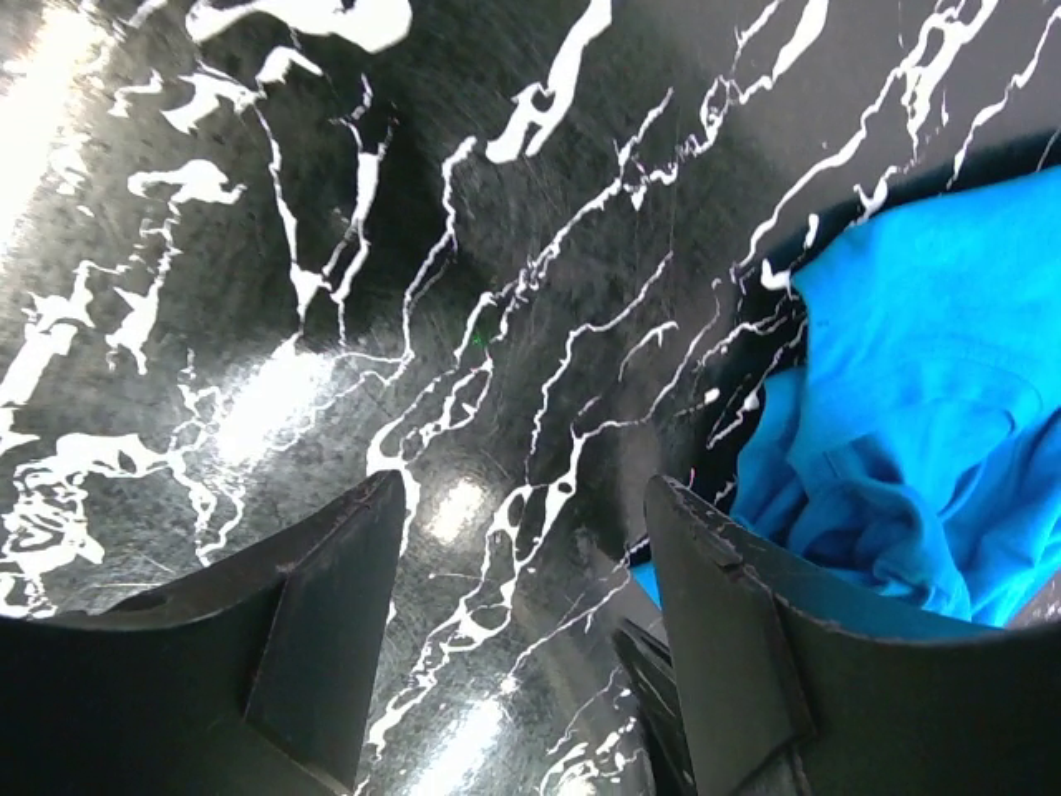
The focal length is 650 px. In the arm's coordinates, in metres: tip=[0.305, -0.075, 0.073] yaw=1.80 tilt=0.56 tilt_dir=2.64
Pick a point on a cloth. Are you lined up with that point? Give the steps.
Cloth: at (901, 460)
Spot straight below the gripper: (448, 381)
Offset right in the image ≈ 0.168 m
Offset up in the image ≈ -0.043 m
Image right, in the arm's axes = (cos(yaw), sin(yaw)) = (cos(1.80), sin(1.80)) = (-0.227, 0.974)
Image up, in the arm's axes = (-sin(yaw), cos(yaw)) = (-0.974, -0.227)
Move = offset right · image right + offset up · image up = 0.168 · (-0.227, 0.974) + (-0.043) · (-0.974, -0.227) = (0.004, 0.173) m
Target = tip + move = (0.305, -0.075) + (0.004, 0.173) = (0.309, 0.098) m
Length of the move = √(0.004² + 0.173²) = 0.173 m
Lined up (within 0.02 m)? 0.173 ≥ 0.02, so no
